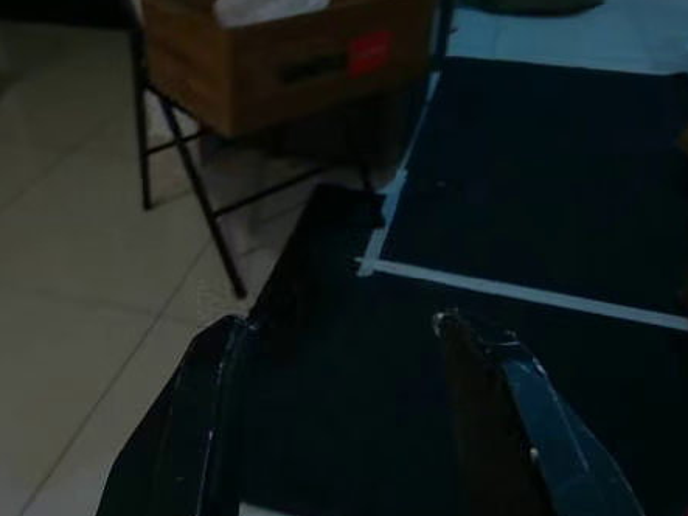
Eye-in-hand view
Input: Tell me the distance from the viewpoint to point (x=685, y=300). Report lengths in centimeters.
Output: approximately 126.2 cm
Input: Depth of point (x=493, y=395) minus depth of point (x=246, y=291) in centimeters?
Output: approximately -120.8 cm
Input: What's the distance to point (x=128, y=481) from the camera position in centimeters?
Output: approximately 7.2 cm
